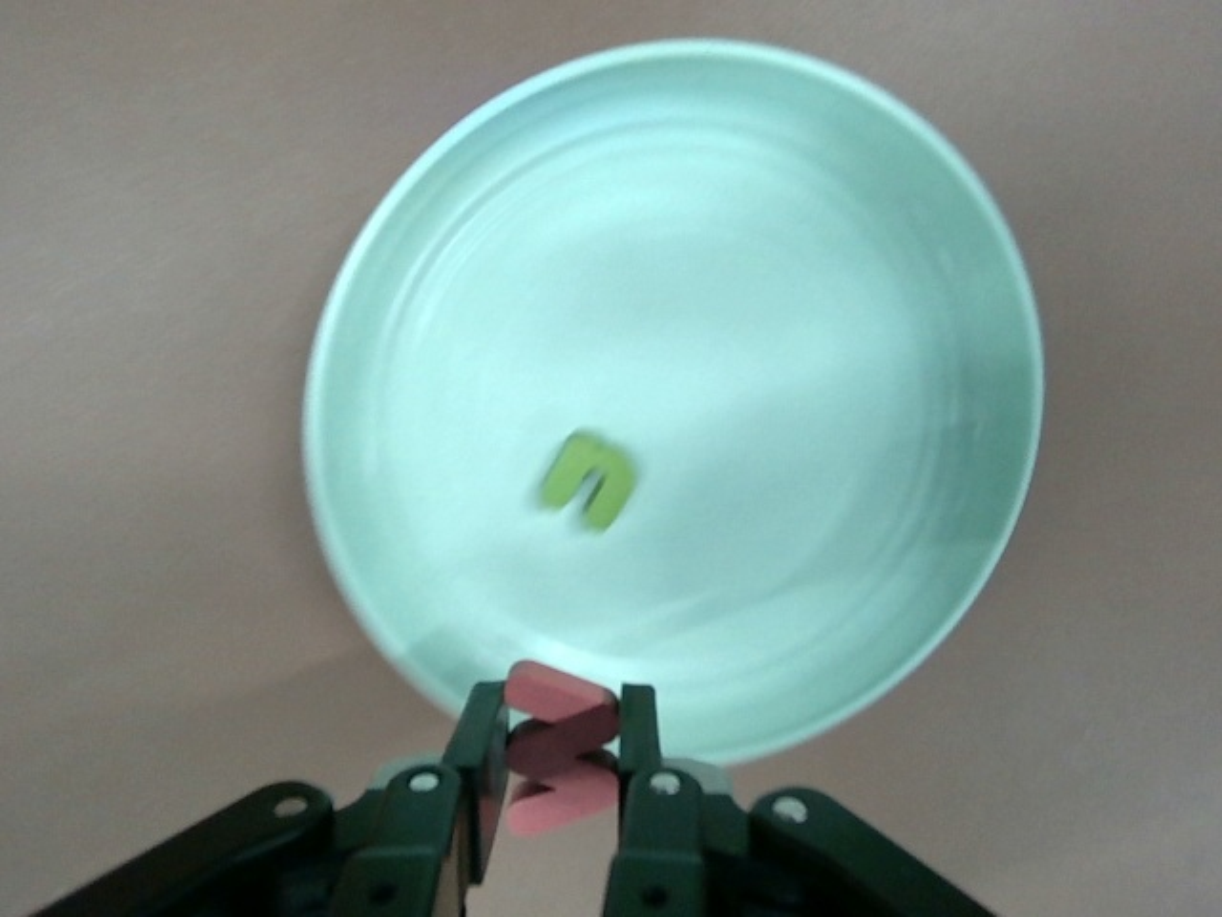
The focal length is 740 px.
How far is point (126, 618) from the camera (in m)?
0.216
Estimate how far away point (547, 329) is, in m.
0.204
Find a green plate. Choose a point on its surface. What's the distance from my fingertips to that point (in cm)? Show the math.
Where the fingertips would meet: at (567, 730), depth ≈ 16.4 cm
Green plate: at (676, 383), depth ≈ 21.3 cm
Ahead = object depth - fingertip depth = 21.3 - 16.4 = 4.9 cm
Right of the fingertips ≈ 2.8 cm
Down from the fingertips ≈ -8.2 cm
Distance = √(ahead² + right² + down²) = √(4.9² + 2.8² + (-8.2)²) = 10.0 cm
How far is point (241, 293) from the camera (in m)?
0.196
